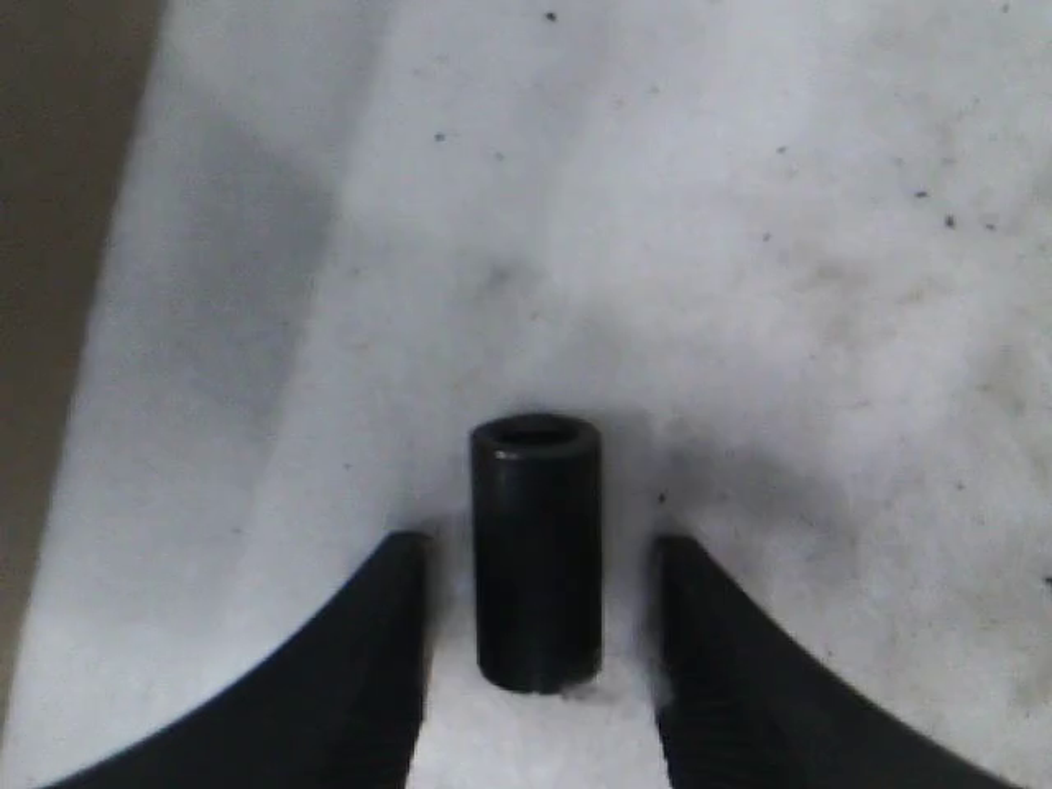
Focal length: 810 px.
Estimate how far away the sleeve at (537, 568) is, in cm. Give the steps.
Actual size ≈ 3.8 cm
Edges: (535, 413), (539, 692)
Apparent size = √((539 - 535)² + (692 - 413)²) = 279 px
Depth = focal length · actual size / apparent size = 810 · 3.8 / 279 = 11.0 cm
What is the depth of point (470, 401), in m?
0.117
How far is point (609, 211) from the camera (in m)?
0.110
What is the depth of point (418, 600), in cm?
10.1
